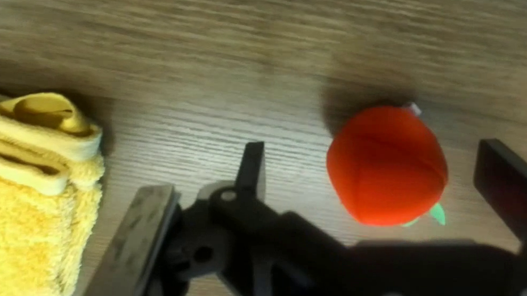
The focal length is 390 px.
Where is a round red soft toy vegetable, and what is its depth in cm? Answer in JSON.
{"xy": [384, 171], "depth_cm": 14.8}
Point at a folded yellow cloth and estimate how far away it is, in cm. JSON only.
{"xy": [15, 218], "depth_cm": 19.1}
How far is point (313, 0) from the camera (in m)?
0.15
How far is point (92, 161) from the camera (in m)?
0.18
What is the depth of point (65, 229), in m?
0.20
